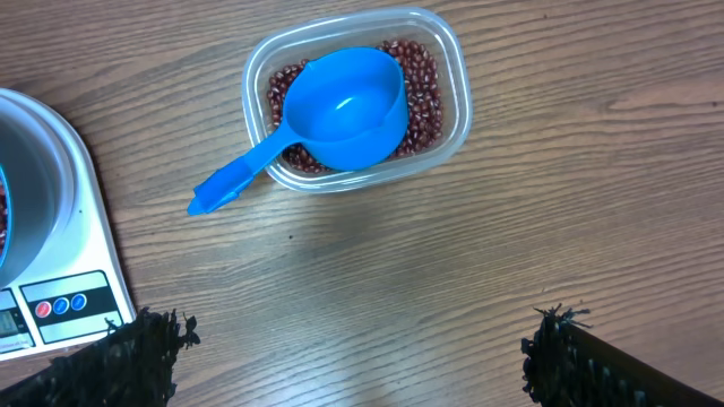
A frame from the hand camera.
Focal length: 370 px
Compared with the jaws, the scale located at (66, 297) is off to the left.
Right now, the blue scoop is 0.24 m from the gripper tips.
Moving straight along its axis, the tool tip reaches the level of the scale after 0.17 m.
